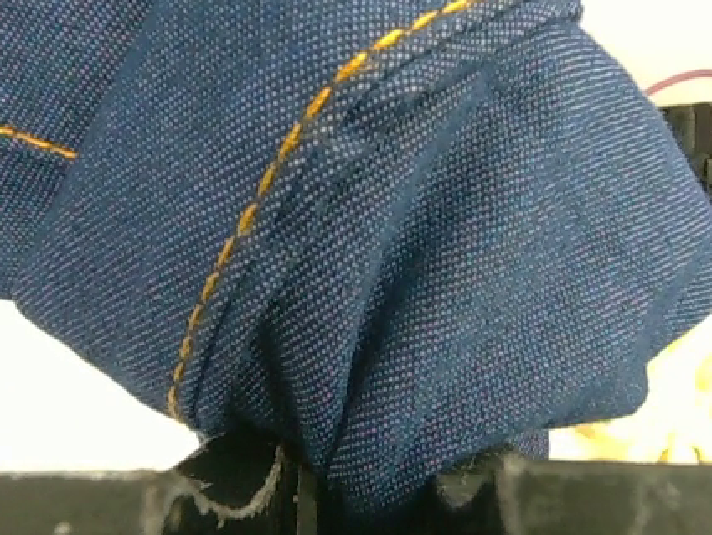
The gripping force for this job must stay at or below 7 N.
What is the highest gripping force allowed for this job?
The highest gripping force allowed is 7 N.

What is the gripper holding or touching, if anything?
It seems to be gripping a piece of dark blue fabric.

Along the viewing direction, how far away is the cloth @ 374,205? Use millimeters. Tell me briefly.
78 millimeters or so.

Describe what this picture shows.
A close-up of bunched dark blue fabric with orange-yellow stitching at the gripper's jaws, against a bright, pale background.

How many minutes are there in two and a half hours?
150 minutes

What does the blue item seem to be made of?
It seems to be made of a woven fabric like denim.

